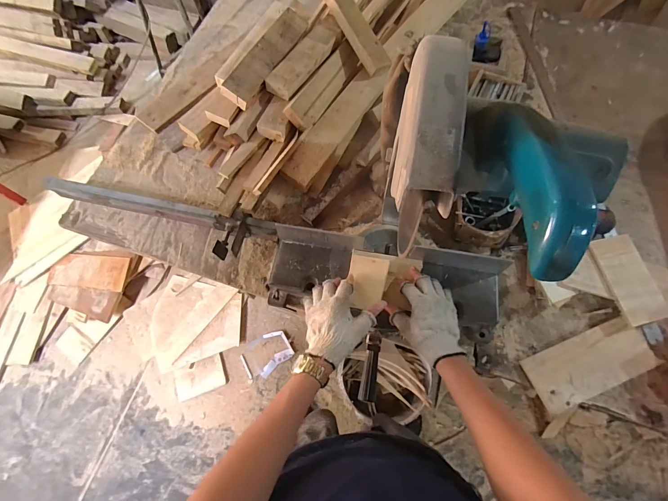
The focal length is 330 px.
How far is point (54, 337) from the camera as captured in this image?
1355 millimetres

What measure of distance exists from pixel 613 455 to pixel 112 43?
281.5 centimetres

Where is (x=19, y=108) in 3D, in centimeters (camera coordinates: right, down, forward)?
(-141.7, -64.0, 149.1)

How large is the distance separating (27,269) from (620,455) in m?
2.363

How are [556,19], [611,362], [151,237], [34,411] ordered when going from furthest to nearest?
[34,411] → [556,19] → [151,237] → [611,362]

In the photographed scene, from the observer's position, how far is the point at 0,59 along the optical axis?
152.9cm

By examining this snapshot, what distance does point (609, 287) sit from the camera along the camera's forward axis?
642 mm

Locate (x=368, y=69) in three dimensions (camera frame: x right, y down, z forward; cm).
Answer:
(7.8, -41.1, 75.4)

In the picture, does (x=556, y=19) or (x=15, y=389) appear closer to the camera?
(x=556, y=19)

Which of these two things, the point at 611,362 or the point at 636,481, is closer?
the point at 611,362

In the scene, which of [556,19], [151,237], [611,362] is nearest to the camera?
[611,362]

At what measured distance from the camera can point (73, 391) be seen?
4.271ft

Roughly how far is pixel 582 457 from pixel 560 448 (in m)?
0.070

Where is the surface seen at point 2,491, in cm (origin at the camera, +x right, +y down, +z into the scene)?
(-118.2, 86.0, 118.3)

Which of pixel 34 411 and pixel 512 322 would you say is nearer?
pixel 512 322

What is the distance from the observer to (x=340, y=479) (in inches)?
14.84

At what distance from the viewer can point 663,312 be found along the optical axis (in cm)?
63.2

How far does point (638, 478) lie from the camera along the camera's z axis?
3.600 feet

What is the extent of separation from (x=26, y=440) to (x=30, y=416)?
0.318ft

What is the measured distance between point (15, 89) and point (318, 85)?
167.0 cm

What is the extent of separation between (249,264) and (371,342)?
1.018ft

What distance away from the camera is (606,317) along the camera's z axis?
64.1 cm

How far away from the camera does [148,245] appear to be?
29.06 inches
